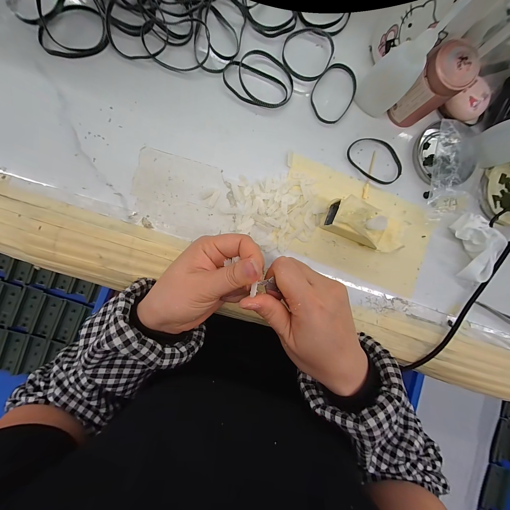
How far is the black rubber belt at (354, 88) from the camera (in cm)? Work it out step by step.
Endpoints: (333, 63), (333, 124)
True span ≈ 7.1 cm
Span in the image = 124 - 63 = 61 px
Focal length ≈ 220 px
Distance from the camera = focal length × true span / span in the image = 220 × 7.1 / 61 = 25.6 cm
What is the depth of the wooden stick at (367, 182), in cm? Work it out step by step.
Endpoints: (373, 151), (364, 199)
True span ≈ 5.9 cm
Span in the image = √((373 - 364)² + (199 - 151)²) = 49 px
Distance from the camera = focal length × true span / span in the image = 220 × 5.9 / 49 = 26.5 cm
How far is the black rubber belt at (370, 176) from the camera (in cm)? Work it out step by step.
Endpoints: (354, 141), (398, 178)
True span ≈ 7.0 cm
Span in the image = √((398 - 354)² + (178 - 141)²) = 57 px
Distance from the camera = focal length × true span / span in the image = 220 × 7.0 / 57 = 27.0 cm
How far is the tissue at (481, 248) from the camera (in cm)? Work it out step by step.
Endpoints: (478, 214), (478, 283)
True span ≈ 8.4 cm
Span in the image = 283 - 214 = 69 px
Distance from the camera = focal length × true span / span in the image = 220 × 8.4 / 69 = 26.8 cm
